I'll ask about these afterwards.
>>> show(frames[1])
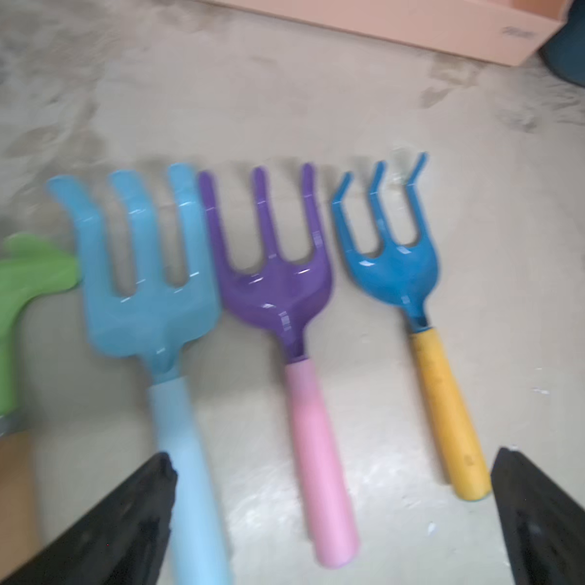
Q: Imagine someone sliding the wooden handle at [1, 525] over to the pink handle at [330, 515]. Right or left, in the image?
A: right
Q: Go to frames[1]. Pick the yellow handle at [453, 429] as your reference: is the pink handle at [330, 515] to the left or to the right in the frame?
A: left
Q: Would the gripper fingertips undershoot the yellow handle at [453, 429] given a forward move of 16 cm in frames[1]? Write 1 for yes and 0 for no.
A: 0
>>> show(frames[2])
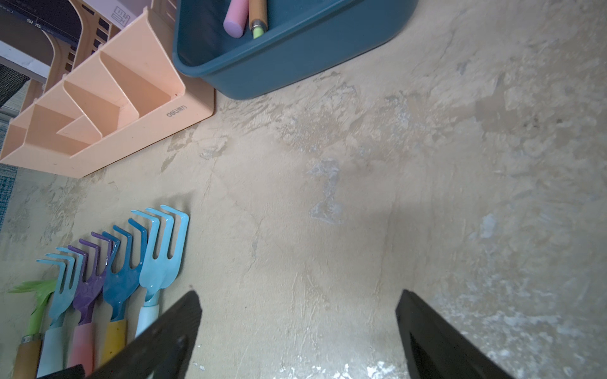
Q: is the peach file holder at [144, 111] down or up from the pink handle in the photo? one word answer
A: up
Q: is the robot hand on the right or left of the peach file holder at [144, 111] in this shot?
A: right
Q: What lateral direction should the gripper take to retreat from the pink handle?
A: right
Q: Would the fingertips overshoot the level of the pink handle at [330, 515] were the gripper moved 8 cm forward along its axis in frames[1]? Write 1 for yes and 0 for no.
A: 1
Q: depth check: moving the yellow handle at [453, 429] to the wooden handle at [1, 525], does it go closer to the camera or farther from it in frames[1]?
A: closer
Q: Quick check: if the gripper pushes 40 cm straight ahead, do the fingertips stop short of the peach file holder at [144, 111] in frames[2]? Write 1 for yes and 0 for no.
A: 0
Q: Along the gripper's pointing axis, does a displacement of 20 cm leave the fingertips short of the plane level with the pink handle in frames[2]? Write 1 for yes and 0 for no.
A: 0
